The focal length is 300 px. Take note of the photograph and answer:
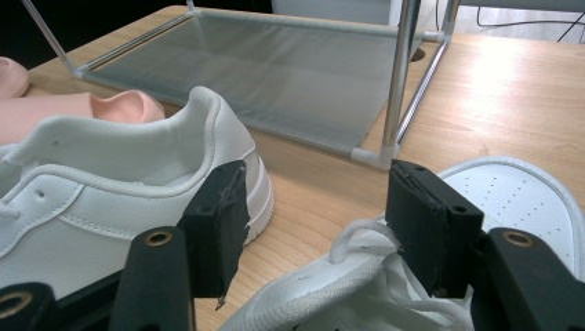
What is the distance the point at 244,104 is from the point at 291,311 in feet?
0.952

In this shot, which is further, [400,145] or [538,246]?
[400,145]

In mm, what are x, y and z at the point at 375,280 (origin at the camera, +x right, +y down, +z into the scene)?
(32, 44, 113)

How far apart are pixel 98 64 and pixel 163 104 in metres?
0.199

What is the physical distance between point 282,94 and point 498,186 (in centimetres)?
24.5

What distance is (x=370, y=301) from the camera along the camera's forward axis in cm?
11.8

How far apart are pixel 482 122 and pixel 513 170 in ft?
0.440

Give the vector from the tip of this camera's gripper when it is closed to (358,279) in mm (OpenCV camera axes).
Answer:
(12, 30, -16)

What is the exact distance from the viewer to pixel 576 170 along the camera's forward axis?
0.235 metres

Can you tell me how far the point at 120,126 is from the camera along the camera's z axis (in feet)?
0.638

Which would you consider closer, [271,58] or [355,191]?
[355,191]

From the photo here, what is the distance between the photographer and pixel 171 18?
23.23 inches

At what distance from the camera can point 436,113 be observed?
0.988 feet

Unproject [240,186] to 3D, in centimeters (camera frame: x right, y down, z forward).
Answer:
(-1.6, 0.7, 9.3)

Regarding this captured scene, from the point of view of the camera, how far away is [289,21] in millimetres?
507

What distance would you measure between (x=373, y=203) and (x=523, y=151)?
0.470 ft

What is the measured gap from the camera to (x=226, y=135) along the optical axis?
0.579ft

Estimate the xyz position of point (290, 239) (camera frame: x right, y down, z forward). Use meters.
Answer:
(-0.001, 0.054, 0.219)

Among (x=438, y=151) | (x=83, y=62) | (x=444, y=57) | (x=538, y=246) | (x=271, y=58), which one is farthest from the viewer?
(x=83, y=62)

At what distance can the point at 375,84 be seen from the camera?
343 mm

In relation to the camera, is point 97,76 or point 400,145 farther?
point 97,76

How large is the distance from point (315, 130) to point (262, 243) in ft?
0.424

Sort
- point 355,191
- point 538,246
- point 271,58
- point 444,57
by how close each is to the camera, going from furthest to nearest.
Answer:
1. point 271,58
2. point 444,57
3. point 355,191
4. point 538,246

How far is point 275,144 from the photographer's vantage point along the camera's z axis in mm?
294

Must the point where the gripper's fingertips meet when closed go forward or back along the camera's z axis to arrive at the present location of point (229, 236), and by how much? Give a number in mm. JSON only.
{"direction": "back", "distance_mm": 32}

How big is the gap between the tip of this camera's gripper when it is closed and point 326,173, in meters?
0.149

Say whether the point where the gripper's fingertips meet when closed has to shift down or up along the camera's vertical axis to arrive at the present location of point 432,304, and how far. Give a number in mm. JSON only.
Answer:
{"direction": "down", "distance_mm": 33}
